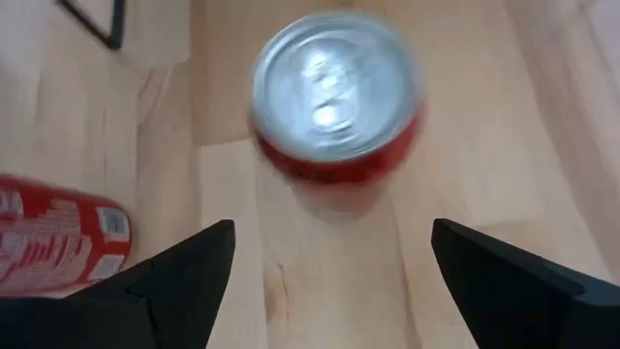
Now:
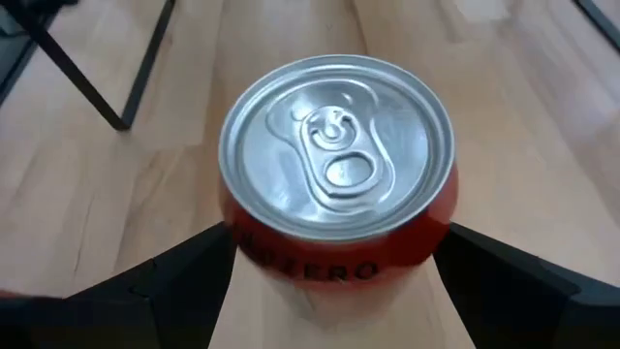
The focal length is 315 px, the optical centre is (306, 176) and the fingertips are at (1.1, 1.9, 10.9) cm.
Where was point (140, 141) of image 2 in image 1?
[133, 59]
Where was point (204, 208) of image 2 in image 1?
[200, 114]
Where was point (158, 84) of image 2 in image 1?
[138, 5]
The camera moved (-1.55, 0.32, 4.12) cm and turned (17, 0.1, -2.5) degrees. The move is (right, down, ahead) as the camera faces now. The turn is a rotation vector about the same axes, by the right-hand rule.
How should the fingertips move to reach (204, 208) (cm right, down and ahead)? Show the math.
Same point in image 1: (200, 114)
Lens distortion: small
With the camera's turn undone = (200, 114) rotated by (-17, -0.1, 2.5) degrees = (202, 204)
Parallax in y = 204 - 208 = -4 px, too small to triangulate
Depth by eye ≈ 20.8 cm
Right of the camera = (x - centre x) * depth / focal length = (204 - 306) * 20.8 / 315 = -6.7 cm
Down from the camera = (y - centre y) * depth / focal length = (208 - 176) * 20.8 / 315 = 2.1 cm
Offset = (right, down, depth) - fingertips = (-6.7, 2.1, 20.8) - (1.1, 1.9, 10.9) = (-7.8, 0.2, 9.9) cm
Would closing now pinch that exact spot? no
